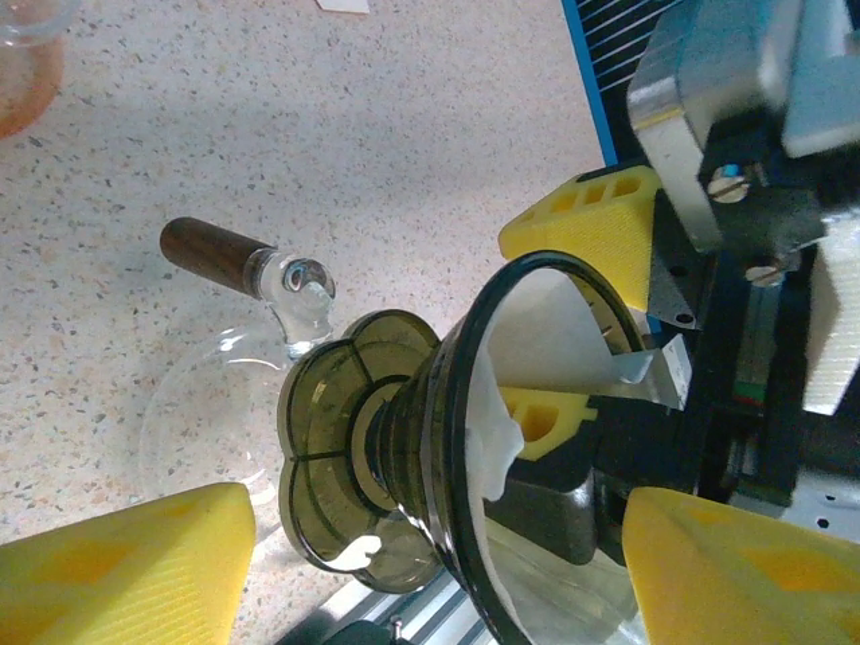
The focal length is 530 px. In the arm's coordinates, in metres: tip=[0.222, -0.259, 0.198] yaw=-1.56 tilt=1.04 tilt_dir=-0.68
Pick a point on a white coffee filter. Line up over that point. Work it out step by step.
White coffee filter: at (538, 343)
Where the gripper would land: (111, 479)
Offset right in the image ≈ 0.055 m
Offset up in the image ≈ 0.041 m
Image right, in the arm's axes = (cos(yaw), sin(yaw)) = (cos(-1.56), sin(-1.56)) = (0.011, -1.000)
Image up, in the arm's axes = (-sin(yaw), cos(yaw)) = (1.000, 0.011)
Move = offset right * image right + offset up * image up = 0.055 * (0.011, -1.000) + 0.041 * (1.000, 0.011) = (0.042, -0.055) m
New position = tip + move = (0.222, -0.259) + (0.042, -0.055) = (0.264, -0.314) m
Distance to move = sqrt(0.042^2 + (-0.055)^2) = 0.069 m
Lined up already (within 0.02 m)? 0.069 >= 0.02, so no
